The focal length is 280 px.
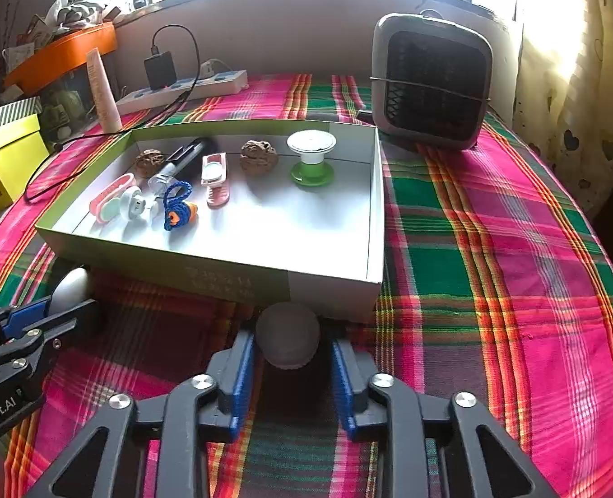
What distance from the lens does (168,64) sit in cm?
36.6

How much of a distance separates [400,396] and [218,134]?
0.767 feet

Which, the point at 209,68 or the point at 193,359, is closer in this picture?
the point at 193,359

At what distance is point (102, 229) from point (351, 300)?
0.637 feet

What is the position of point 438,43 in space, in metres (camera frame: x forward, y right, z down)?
(0.172, 0.118, -0.179)

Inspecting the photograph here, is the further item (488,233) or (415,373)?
(488,233)

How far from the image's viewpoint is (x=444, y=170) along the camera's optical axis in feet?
0.729

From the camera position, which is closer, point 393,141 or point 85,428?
point 85,428

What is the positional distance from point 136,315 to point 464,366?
0.177 meters

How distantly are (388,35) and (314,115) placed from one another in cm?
12.6

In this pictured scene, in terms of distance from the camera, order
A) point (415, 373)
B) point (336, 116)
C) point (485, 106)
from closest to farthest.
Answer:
point (415, 373), point (485, 106), point (336, 116)

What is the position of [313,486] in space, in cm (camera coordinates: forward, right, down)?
(8.1, 0.5, 9.4)

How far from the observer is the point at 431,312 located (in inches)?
5.24

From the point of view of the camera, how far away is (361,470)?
0.086 metres

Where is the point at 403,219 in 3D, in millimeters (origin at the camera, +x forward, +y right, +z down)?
(180, 66, -20)

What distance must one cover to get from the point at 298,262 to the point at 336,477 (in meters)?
0.112

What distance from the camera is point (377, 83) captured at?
22.4 cm

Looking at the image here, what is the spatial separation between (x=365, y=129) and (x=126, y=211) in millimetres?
188

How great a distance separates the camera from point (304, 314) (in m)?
0.116

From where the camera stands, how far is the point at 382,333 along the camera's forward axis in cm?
12.7

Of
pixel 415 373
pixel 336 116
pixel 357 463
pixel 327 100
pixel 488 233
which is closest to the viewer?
pixel 357 463

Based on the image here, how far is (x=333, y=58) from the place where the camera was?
461 mm

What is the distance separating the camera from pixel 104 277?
0.487 ft
